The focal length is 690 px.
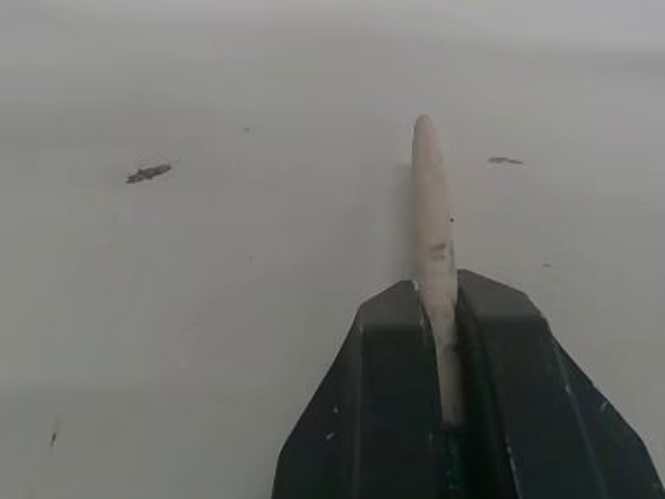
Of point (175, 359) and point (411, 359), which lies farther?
point (175, 359)

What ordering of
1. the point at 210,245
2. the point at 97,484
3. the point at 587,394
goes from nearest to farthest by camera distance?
1. the point at 587,394
2. the point at 97,484
3. the point at 210,245

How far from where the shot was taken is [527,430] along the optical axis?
2.46 inches

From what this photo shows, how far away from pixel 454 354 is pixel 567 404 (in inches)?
0.76

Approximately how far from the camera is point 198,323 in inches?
3.98

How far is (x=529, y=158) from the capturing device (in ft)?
0.383

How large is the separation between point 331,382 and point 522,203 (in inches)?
2.03

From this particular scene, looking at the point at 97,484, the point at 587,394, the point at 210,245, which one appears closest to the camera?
the point at 587,394

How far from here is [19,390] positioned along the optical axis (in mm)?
96

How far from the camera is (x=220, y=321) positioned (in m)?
0.101

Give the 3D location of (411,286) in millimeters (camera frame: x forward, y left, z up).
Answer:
(91, -10, -5)

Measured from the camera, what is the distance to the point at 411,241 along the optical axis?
107mm

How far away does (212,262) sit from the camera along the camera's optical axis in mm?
107

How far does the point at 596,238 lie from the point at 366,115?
0.151 ft

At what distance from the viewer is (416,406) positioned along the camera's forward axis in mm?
65

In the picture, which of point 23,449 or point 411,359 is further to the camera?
point 23,449

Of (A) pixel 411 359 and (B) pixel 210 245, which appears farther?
(B) pixel 210 245

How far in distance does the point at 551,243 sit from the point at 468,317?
0.033 meters

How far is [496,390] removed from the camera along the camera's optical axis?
0.219ft

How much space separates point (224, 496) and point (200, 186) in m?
0.052

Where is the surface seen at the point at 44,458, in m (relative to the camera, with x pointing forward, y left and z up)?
(0.091, 0.037, -0.027)

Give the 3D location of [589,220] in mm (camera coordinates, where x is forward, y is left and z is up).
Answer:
(109, -42, 5)

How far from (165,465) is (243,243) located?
0.117 ft
